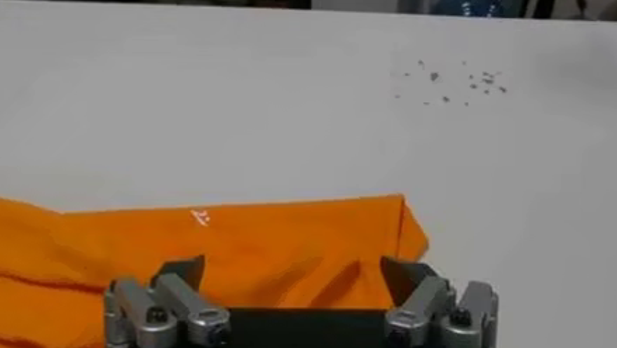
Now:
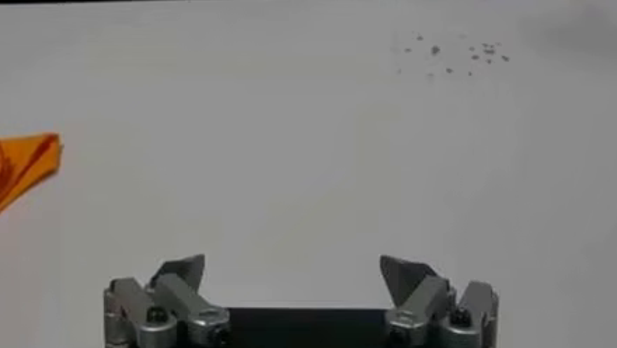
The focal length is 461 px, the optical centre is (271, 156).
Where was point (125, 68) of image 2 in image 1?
[130, 76]
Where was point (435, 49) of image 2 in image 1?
[435, 76]
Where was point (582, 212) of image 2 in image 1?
[562, 259]
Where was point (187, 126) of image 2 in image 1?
[185, 142]
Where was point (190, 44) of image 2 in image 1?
[195, 54]
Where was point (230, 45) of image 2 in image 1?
[235, 58]
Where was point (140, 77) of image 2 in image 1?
[145, 87]
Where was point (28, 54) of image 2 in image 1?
[38, 54]
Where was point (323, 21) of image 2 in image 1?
[328, 38]
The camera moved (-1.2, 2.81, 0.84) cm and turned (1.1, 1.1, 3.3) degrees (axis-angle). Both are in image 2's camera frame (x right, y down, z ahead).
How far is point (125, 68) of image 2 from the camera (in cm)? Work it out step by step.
Match in image 1: (130, 76)
Lens distortion: small
Corrected for the turn = (130, 76) rotated by (-1.1, -1.1, -3.3) degrees = (117, 93)
Shift in y = 93 - 68 = 25 px
Pixels from centre = 93 - 156 = -63 px
Depth = (focal length · move down - pixels from centre · move ahead) / shift = (461 · 2.81 - (-63) · 0.84) / 25 = (1295.41 - (-52.92)) / 25 = 1348.33 / 25 = 53.9 cm
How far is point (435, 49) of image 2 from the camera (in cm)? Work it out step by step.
Match in image 1: (435, 76)
Lens distortion: small
Corrected for the turn = (435, 76) rotated by (-1.1, -1.1, -3.3) degrees = (420, 77)
Shift in y = 77 - 49 = 28 px
Pixels from centre = 77 - 156 = -79 px
Depth = (focal length · move down - pixels from centre · move ahead) / shift = (461 · 2.81 - (-79) · 0.84) / 28 = (1295.41 - (-66.36)) / 28 = 1361.77 / 28 = 48.6 cm
